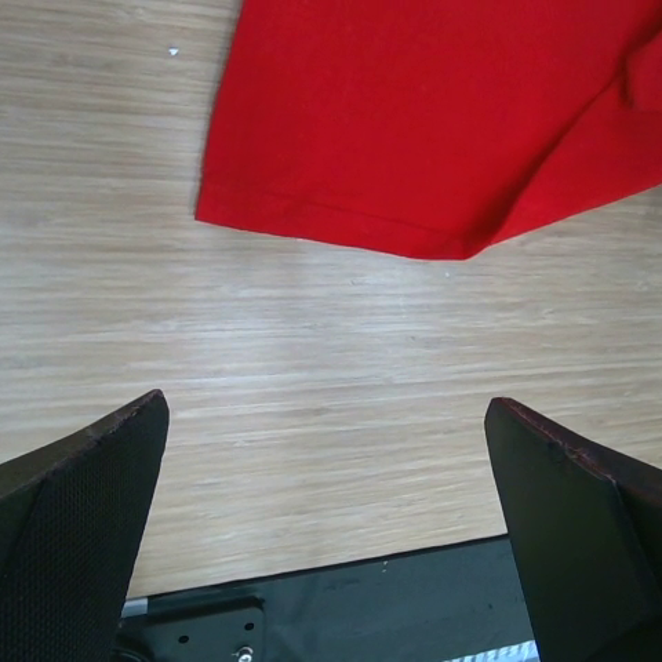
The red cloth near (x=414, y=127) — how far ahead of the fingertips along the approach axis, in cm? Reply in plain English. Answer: In the gripper's forward direction, the gap from the tips to the red cloth near (x=414, y=127) measures 18.2 cm.
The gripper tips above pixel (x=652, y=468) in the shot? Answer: Yes.
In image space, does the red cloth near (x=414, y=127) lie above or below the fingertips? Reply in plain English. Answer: The red cloth near (x=414, y=127) appears above the fingertips in the picture.
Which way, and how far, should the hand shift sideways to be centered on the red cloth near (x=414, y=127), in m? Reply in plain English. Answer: The horizontal offset in the image from the tool tip to the red cloth near (x=414, y=127) is 0.042 m to the right.
